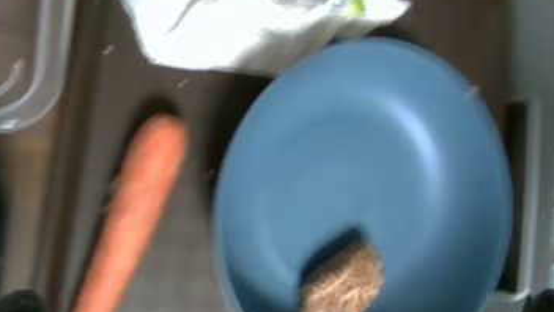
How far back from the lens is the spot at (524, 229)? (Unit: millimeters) The camera is 370 mm from the spot at (524, 229).
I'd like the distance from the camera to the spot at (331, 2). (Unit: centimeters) Depth: 29.2 cm.
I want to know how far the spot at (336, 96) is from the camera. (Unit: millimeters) The spot at (336, 96) sits about 319 mm away.
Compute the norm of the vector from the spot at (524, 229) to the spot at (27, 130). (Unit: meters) Roughly 0.334 m in a straight line.
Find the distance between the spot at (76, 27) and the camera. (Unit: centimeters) Estimated at 27.2 cm.
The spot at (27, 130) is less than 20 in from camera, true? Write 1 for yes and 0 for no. 1
